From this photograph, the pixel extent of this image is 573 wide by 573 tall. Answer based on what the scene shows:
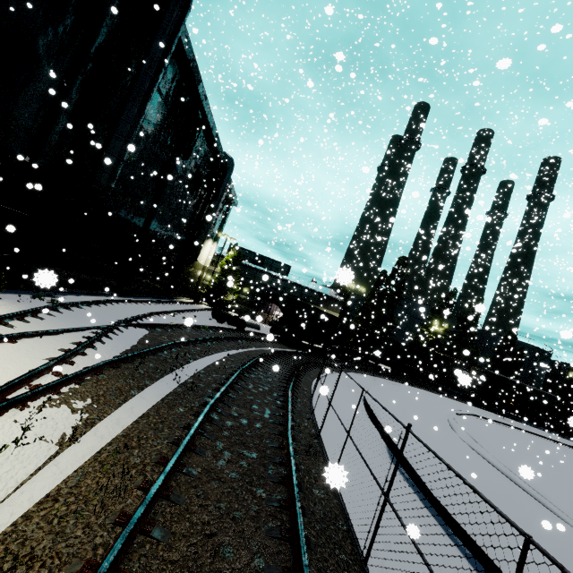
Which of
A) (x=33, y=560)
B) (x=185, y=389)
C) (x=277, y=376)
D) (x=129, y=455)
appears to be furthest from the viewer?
(x=277, y=376)

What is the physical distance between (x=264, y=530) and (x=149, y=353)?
23.4 feet

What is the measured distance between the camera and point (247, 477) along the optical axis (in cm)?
509

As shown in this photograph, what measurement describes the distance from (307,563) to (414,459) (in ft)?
23.3

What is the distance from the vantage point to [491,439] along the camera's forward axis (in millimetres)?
19328

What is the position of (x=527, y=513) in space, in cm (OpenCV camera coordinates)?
(688, 647, 817)

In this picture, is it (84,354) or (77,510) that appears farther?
(84,354)

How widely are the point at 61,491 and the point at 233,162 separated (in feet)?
103

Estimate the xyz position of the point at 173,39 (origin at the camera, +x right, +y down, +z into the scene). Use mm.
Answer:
(-5365, -11683, 13570)

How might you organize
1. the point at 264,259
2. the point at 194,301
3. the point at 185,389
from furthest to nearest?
the point at 264,259 → the point at 194,301 → the point at 185,389

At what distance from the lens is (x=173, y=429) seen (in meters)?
5.73

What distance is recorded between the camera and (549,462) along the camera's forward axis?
18.8 metres

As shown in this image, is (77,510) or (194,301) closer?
(77,510)

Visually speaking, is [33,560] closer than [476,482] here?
Yes

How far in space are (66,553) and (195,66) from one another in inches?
897

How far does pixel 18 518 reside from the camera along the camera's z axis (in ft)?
10.2

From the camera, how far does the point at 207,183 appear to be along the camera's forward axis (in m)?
30.3

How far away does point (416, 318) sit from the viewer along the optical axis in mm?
53656

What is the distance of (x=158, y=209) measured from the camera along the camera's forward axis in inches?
837

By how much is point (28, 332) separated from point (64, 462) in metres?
4.74

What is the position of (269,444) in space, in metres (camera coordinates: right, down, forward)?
(-0.38, 3.63, 6.58)

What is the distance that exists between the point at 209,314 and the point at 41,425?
83.3 ft

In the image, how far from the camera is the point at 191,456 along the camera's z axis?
5082 mm
